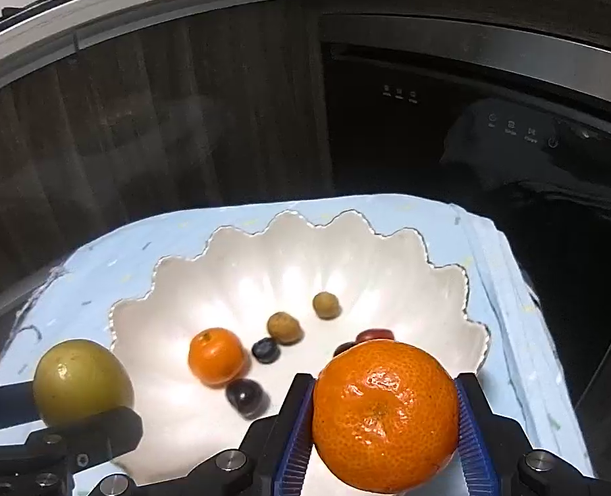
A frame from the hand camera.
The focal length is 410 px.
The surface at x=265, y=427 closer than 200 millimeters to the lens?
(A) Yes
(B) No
A
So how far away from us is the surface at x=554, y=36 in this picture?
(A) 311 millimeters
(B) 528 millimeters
A
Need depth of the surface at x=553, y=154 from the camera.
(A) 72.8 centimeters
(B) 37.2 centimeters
B
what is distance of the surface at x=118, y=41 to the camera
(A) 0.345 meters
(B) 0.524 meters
B
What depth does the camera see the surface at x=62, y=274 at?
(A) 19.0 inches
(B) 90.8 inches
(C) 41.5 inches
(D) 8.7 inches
A
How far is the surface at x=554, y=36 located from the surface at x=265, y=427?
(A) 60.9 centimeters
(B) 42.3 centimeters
B
